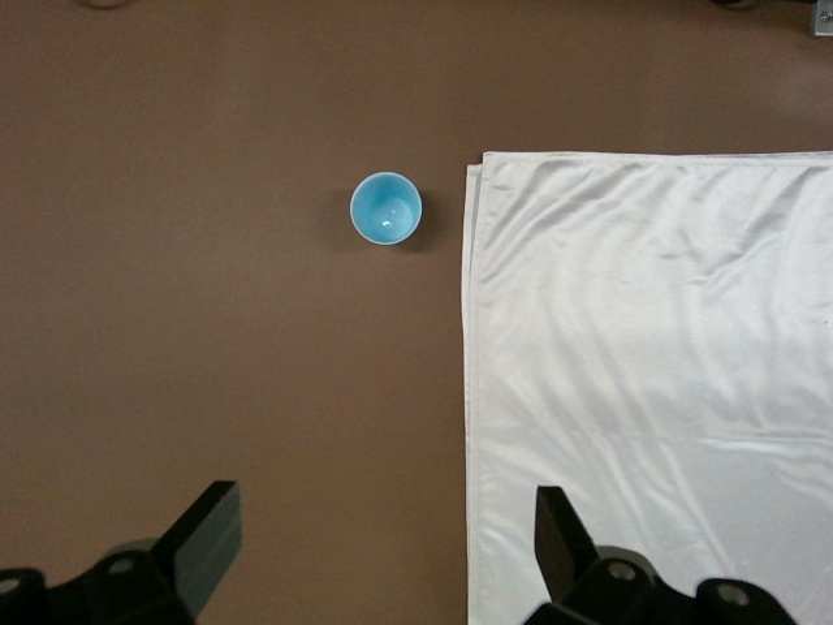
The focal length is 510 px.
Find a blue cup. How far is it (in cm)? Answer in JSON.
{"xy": [385, 205], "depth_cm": 60.6}
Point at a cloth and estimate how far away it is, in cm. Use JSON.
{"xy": [648, 293], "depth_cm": 61.8}
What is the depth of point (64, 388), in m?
0.642
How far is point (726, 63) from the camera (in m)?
0.601
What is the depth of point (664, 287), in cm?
61.7
